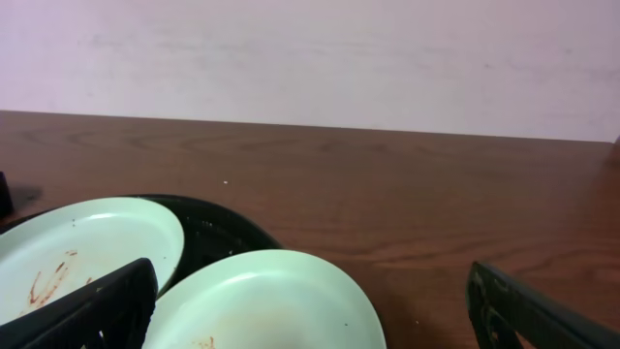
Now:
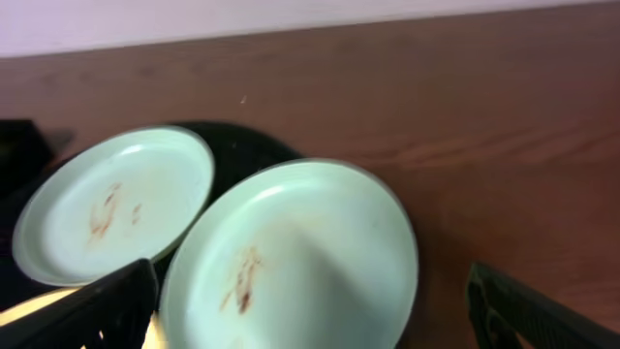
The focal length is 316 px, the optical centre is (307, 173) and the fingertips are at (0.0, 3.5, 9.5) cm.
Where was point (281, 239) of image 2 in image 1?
[241, 333]
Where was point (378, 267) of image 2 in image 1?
out of view
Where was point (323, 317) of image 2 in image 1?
out of view
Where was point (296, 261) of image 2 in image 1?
out of view
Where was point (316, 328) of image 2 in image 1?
out of view
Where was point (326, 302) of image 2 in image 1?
out of view
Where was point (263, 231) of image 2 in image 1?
[224, 321]
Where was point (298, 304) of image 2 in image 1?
out of view
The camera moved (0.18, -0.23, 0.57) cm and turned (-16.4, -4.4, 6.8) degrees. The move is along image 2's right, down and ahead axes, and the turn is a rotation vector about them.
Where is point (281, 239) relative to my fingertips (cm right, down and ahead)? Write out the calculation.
In image 1: (241, 333)
Lens distortion: small
Corrected for the turn = (241, 333) rotated by (16.4, 4.4, -6.8) degrees = (283, 235)
Disparity in y = 235 − 239 = -4 px, too small to triangulate
Depth ≈ 25.5 cm
Right of the camera = (x − centre x) × depth ÷ focal length = (281 − 307) × 25.5 ÷ 316 = -2.1 cm
Down from the camera = (y − centre y) × depth ÷ focal length = (239 − 173) × 25.5 ÷ 316 = 5.3 cm
Offset = (right, down, depth) − fingertips = (-2.1, 5.3, 25.5) − (0.0, 3.5, 9.5) = (-2.1, 1.8, 16.0) cm
Would the fingertips close on that exact spot? no
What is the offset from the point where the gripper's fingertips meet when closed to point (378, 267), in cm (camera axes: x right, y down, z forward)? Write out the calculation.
In image 1: out of view, so can't triangulate
Depth ≈ 21.9 cm
Right of the camera = (x − centre x) × depth ÷ focal length = (378 − 307) × 21.9 ÷ 316 = 4.9 cm
Down from the camera = (y − centre y) × depth ÷ focal length = (267 − 173) × 21.9 ÷ 316 = 6.5 cm
Offset = (right, down, depth) − fingertips = (4.9, 6.5, 21.9) − (0.0, 3.5, 9.5) = (4.9, 3.0, 12.4) cm
Would the fingertips close on that exact spot? no
